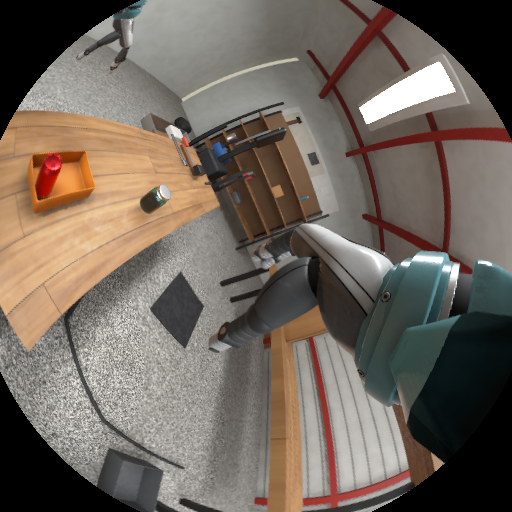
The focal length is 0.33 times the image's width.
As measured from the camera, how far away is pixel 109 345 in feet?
2.563

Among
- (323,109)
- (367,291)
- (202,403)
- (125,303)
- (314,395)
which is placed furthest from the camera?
(323,109)

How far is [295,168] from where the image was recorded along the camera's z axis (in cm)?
410.1

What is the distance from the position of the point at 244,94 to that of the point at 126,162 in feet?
18.386

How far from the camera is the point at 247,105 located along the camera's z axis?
12.439ft

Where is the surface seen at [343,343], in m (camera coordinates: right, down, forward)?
(0.036, 0.036, 0.057)

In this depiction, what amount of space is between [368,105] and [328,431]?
567.2cm

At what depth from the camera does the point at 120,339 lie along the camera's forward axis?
0.899 metres

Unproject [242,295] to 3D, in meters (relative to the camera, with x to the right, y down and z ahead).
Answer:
(-0.250, 0.731, 3.068)

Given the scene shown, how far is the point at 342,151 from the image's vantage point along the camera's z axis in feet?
13.799

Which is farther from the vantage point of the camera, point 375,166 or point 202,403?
point 375,166

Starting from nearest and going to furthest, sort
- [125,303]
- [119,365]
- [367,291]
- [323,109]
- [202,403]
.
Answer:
[367,291], [119,365], [125,303], [202,403], [323,109]

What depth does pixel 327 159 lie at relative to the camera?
4381 mm

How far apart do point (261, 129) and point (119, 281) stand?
4.659m

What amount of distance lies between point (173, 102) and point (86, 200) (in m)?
5.505

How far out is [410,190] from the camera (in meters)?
2.460

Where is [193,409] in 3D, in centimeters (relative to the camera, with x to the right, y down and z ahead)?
(-65.0, 159.7, 115.7)

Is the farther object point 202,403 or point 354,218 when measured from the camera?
point 354,218

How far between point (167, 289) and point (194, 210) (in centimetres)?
102.2

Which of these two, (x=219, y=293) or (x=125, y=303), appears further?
(x=219, y=293)

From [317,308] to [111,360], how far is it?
1.966 metres

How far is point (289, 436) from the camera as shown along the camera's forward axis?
0.624 m

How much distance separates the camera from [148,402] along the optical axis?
801mm
